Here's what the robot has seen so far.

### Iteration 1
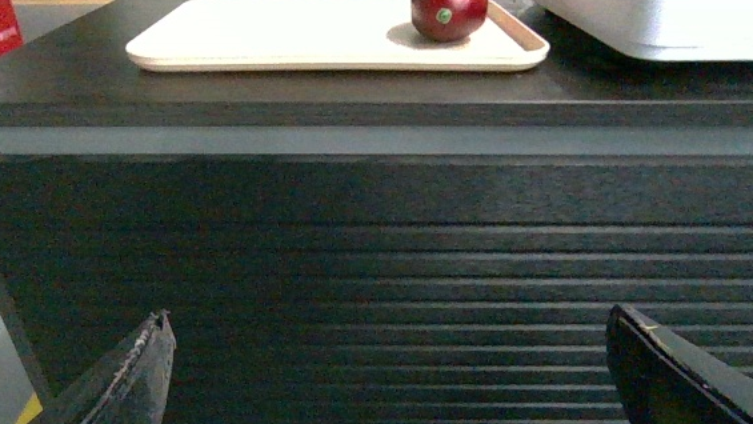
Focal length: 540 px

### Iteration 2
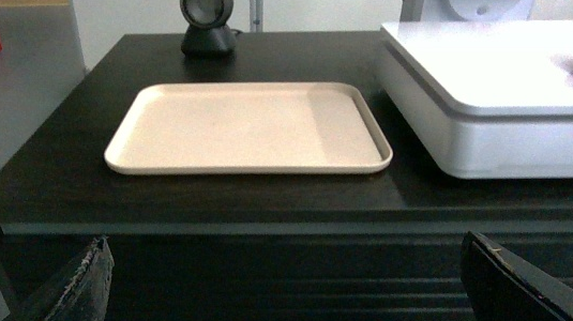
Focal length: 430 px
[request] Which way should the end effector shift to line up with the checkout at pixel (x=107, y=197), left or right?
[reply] left
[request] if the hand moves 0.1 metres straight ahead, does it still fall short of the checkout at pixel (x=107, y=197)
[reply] Yes
